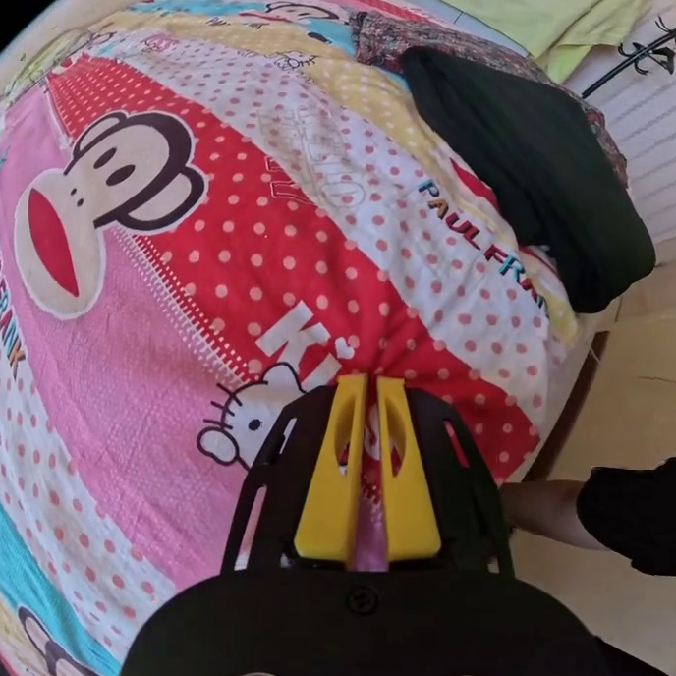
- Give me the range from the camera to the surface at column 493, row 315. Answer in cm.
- Maybe 16.9 centimetres.
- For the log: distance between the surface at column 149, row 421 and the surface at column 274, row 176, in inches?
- Close to 6.4 inches.
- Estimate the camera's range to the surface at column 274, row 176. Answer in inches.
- The depth is 6.7 inches.
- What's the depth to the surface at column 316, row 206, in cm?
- It's 17.1 centimetres away.
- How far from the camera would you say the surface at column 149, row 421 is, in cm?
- Looks like 11.4 centimetres.
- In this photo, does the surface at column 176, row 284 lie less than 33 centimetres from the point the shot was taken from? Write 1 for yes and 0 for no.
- 1
